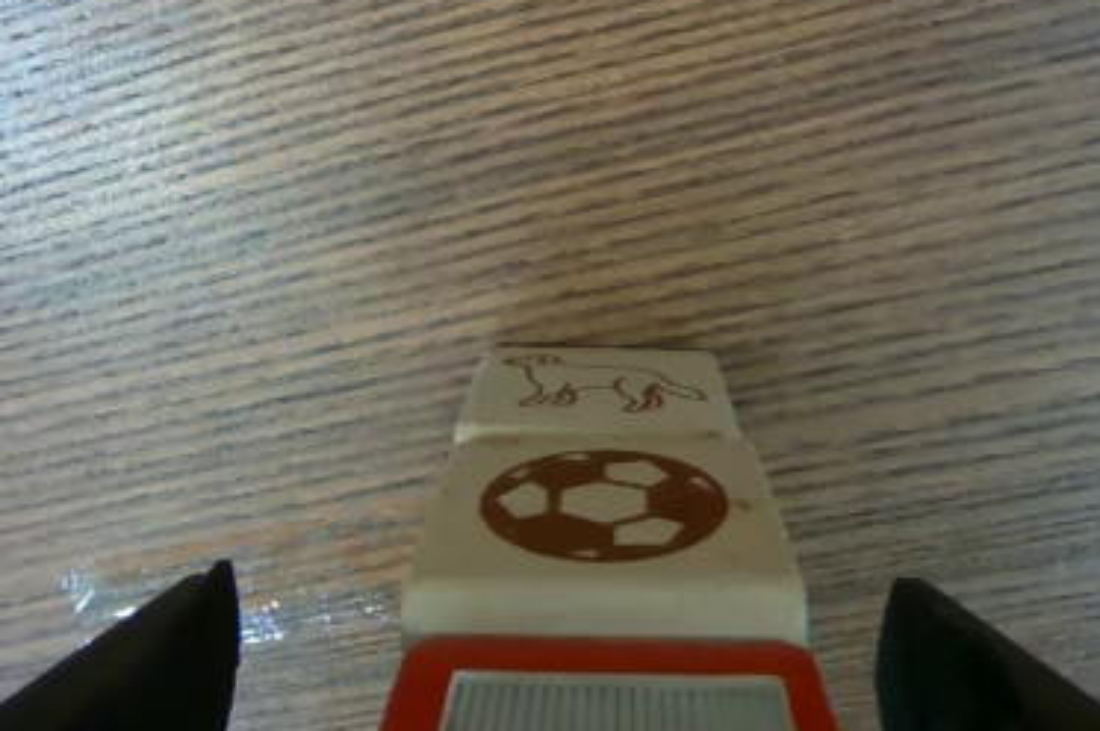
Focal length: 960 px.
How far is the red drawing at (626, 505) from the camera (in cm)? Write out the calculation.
True size ≈ 2.2 cm
Edges: (482, 505), (729, 505)
Apparent size = 729 - 482 = 247 px
Depth = focal length * true size / apparent size = 960 * 2.2 / 247 = 8.6 cm
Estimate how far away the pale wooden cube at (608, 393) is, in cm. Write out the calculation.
True size ≈ 3.0 cm
Edges: (469, 395), (726, 392)
Apparent size = sqrt((726 - 469)^2 + (395 - 392)^2) = 257 px
Depth = focal length * true size / apparent size = 960 * 3.0 / 257 = 11.2 cm
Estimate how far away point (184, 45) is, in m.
0.123
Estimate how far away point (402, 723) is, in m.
0.063
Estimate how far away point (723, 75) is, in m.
0.120
